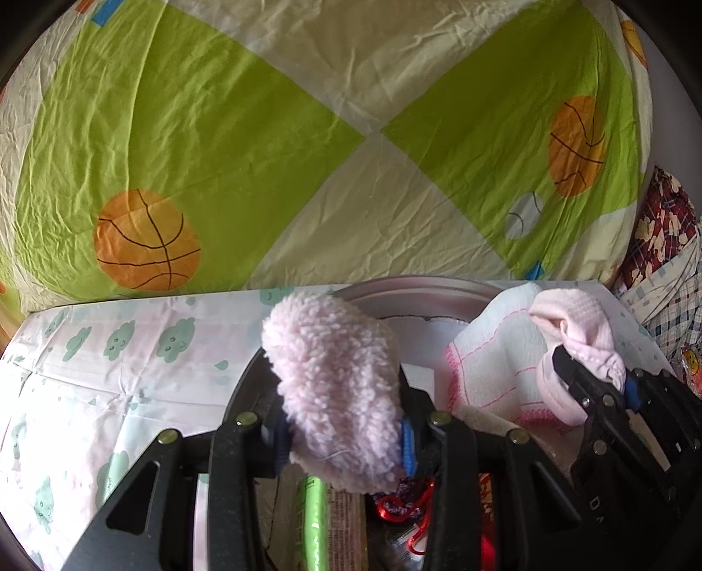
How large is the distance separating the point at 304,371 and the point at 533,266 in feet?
1.310

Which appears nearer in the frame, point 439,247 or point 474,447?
point 474,447

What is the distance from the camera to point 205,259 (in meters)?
0.272

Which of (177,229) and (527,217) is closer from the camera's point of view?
(177,229)

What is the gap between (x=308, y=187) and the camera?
23.9cm

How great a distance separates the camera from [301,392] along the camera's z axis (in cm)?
8.3

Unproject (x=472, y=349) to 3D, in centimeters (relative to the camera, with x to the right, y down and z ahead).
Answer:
(10.4, 4.0, 19.5)

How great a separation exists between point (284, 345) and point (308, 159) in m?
0.185

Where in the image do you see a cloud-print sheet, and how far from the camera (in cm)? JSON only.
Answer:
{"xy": [132, 364], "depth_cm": 21.6}

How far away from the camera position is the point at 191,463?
0.207 ft

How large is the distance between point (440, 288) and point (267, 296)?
0.617ft

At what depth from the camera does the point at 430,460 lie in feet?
0.222

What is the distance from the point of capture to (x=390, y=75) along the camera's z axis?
16.5 cm

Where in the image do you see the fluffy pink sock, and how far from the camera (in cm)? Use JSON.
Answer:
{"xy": [334, 390], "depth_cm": 8.4}

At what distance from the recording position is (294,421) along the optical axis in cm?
8.0

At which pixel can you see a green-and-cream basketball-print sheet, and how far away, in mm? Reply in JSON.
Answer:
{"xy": [264, 145], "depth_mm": 194}

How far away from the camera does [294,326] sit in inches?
3.87

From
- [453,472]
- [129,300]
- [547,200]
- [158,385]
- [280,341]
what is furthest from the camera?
[129,300]

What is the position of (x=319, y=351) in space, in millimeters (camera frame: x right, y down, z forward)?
(-8, 17, 91)

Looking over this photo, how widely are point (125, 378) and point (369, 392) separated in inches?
10.43
